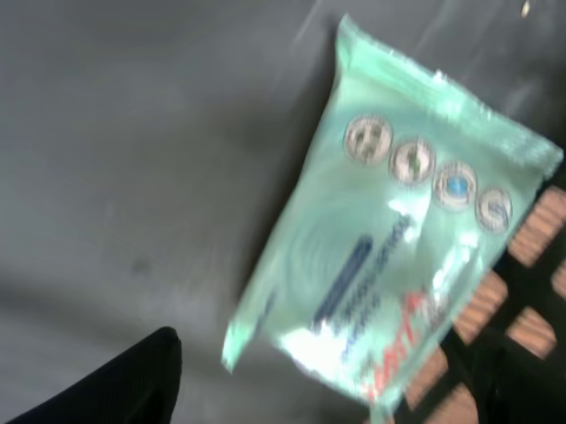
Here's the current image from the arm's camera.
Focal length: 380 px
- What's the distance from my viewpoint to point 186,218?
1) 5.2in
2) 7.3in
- 2
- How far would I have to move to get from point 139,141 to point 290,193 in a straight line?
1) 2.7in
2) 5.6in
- 1
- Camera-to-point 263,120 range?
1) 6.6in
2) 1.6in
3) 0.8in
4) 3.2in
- 1
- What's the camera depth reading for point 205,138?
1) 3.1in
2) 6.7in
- 2
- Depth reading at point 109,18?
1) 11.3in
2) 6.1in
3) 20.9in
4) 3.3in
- 2
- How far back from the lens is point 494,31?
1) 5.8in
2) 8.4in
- 1
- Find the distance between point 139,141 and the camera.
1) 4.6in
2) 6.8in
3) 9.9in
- 2
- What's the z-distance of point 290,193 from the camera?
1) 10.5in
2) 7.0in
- 2
